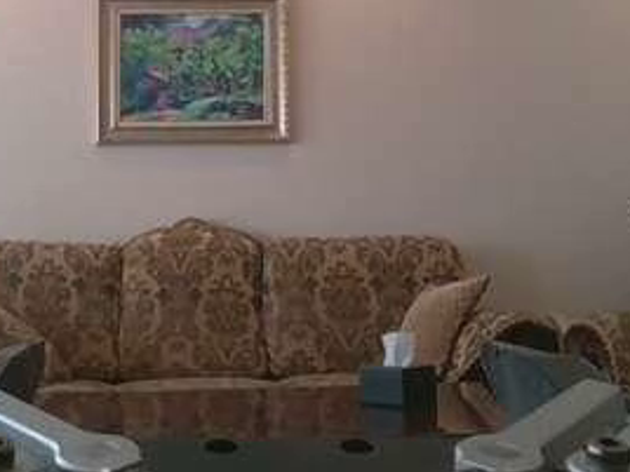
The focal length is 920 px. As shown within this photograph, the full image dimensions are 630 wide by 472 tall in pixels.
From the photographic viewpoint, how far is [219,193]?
12.333 feet

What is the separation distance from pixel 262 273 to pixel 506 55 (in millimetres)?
1431

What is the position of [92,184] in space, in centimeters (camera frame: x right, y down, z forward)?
(-90.7, -21.0, 369.2)

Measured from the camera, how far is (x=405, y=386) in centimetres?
202.5

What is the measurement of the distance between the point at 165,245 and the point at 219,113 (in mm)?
639

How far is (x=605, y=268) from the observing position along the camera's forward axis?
12.904 ft

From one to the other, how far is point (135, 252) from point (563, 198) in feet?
5.841

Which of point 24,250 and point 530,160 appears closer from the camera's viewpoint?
point 24,250

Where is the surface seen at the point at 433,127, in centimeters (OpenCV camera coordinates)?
(49.0, -45.6, 388.8)

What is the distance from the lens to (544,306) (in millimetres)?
3824

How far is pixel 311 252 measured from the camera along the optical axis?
138.14 inches

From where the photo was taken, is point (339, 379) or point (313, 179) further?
point (313, 179)

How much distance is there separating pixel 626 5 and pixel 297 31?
1.436 meters

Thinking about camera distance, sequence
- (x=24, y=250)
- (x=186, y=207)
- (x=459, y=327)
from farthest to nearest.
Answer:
(x=186, y=207) → (x=24, y=250) → (x=459, y=327)

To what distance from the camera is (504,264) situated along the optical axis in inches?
152.89

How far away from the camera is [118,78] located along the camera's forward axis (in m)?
3.727

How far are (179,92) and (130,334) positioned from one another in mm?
1037

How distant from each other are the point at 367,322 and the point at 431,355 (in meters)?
0.409

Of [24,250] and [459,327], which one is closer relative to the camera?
[459,327]

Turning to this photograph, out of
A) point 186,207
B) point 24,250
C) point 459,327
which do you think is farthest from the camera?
point 186,207

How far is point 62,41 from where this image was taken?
3.706 m

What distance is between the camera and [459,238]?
3.868 meters

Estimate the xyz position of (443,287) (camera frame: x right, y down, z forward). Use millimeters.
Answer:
(430, 171, 3229)
